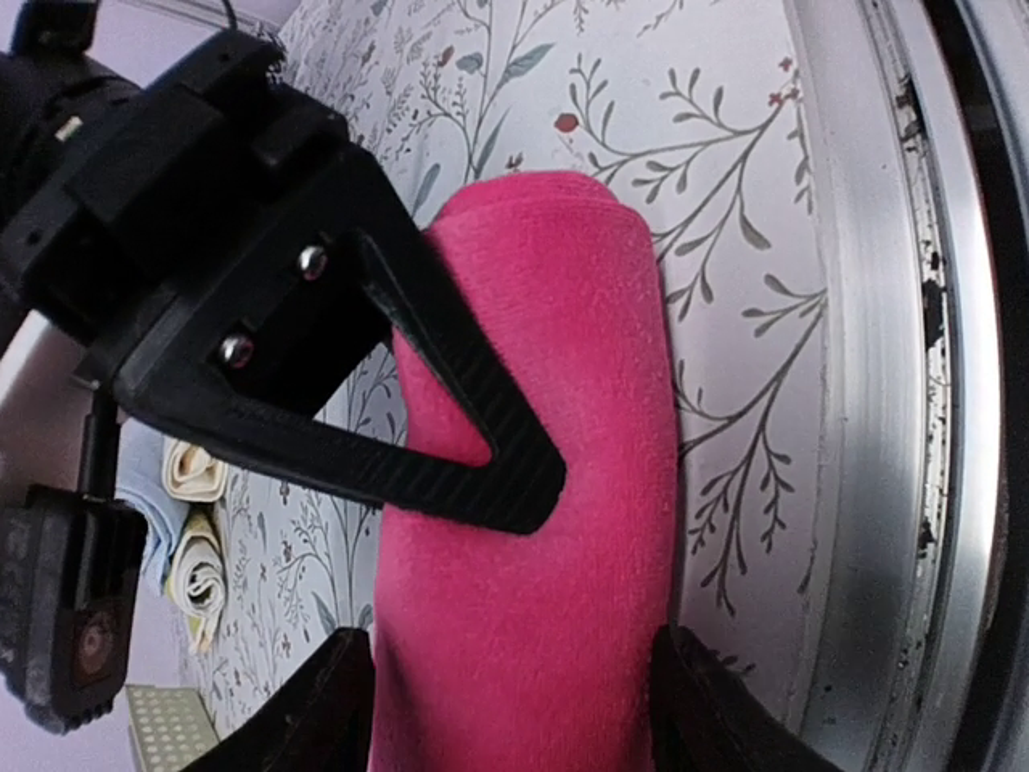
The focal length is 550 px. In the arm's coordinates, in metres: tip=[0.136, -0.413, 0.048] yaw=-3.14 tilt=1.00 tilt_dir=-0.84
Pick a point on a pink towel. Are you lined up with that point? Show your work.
Pink towel: pixel (512, 639)
Spot straight below the gripper: (511, 655)
Gap right in the image ≈ 0.000 m
Gap up in the image ≈ 0.003 m
Image right, in the arm's axes = (cos(yaw), sin(yaw)) = (cos(-3.14), sin(-3.14)) = (-1.000, -0.002)
Image up, in the arm's axes = (-sin(yaw), cos(yaw)) = (0.002, -1.000)
Move = gap right · image right + gap up · image up = 0.000 · (-1.000, -0.002) + 0.003 · (0.002, -1.000) = (0.000, -0.003) m
New position = tip + move = (0.136, -0.413) + (0.000, -0.003) = (0.136, -0.416) m
Distance to move = √(0.000² + (-0.003)²) = 0.003 m
Lined up (within 0.02 m)? 0.003 < 0.02, so yes
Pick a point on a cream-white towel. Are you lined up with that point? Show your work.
Cream-white towel: pixel (195, 478)
Spot straight below the gripper: (511, 655)
Gap right in the image ≈ -0.382 m
Gap up in the image ≈ 0.041 m
Image right, in the arm's axes = (cos(yaw), sin(yaw)) = (cos(-3.14), sin(-3.14)) = (-1.000, -0.002)
Image up, in the arm's axes = (-sin(yaw), cos(yaw)) = (0.002, -1.000)
Move = gap right · image right + gap up · image up = -0.382 · (-1.000, -0.002) + 0.041 · (0.002, -1.000) = (0.382, -0.040) m
New position = tip + move = (0.136, -0.413) + (0.382, -0.040) = (0.518, -0.453) m
Distance to move = √(0.382² + (-0.040)²) = 0.384 m
Lined up (within 0.02 m)? 0.384 ≥ 0.02, so no
